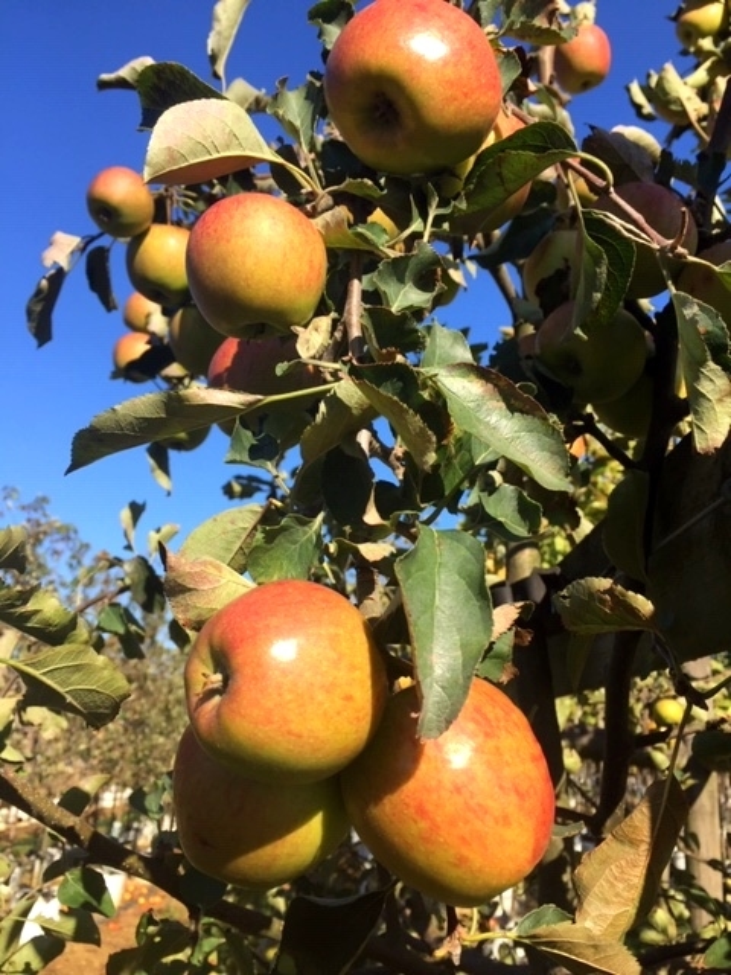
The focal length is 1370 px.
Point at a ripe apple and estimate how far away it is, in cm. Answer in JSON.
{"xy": [454, 797], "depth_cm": 49.2}
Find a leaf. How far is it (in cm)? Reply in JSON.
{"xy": [445, 620], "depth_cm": 46.1}
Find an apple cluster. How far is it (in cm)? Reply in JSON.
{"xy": [344, 757], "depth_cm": 48.7}
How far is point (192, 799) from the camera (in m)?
0.522
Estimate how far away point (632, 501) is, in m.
0.609
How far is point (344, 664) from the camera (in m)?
0.488
